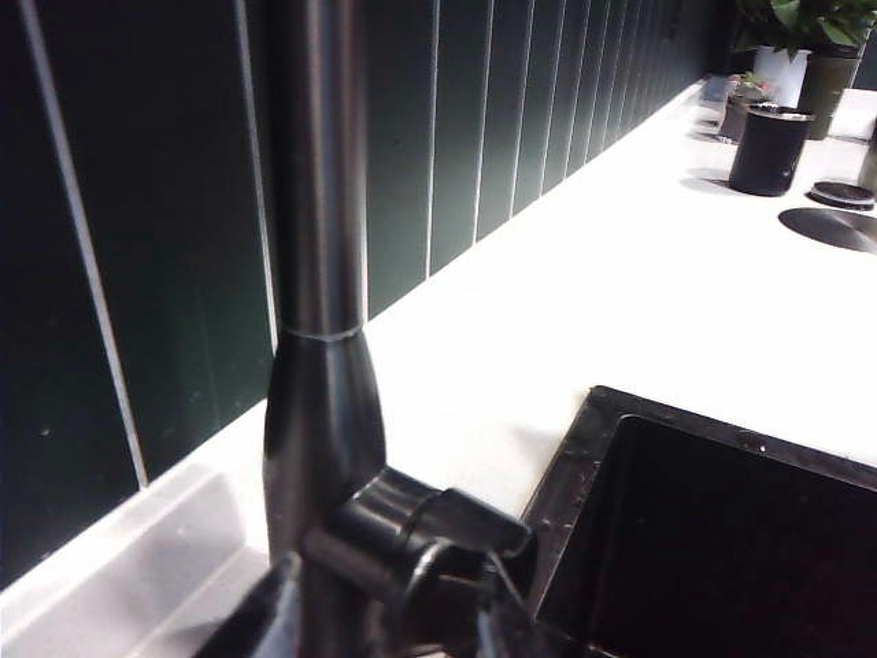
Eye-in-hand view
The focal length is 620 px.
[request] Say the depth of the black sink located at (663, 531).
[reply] The black sink located at (663, 531) is at a depth of 407 mm.
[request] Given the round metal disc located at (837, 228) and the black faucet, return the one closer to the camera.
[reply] Comparing the round metal disc located at (837, 228) with the black faucet, the nearer to the camera is the black faucet.
